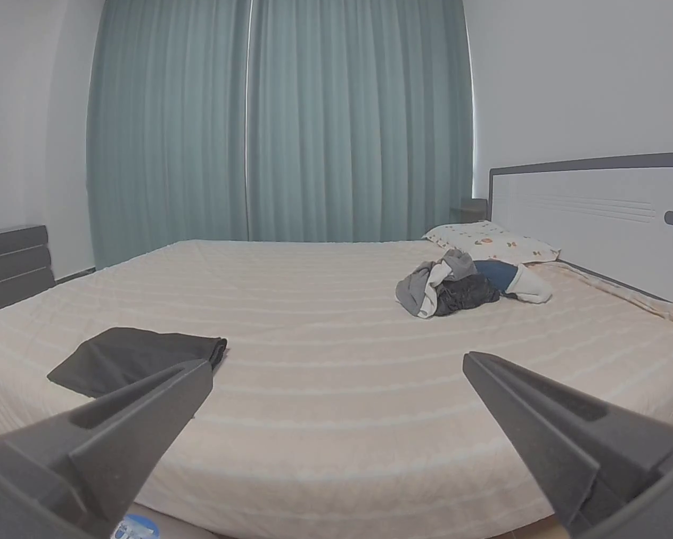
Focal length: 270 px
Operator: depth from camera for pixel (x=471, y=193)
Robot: Approximately 1.943 m
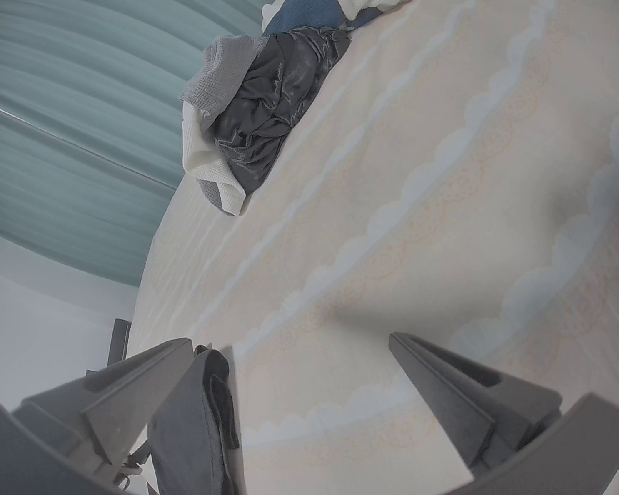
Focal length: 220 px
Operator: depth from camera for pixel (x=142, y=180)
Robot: Approximately 1.356 m
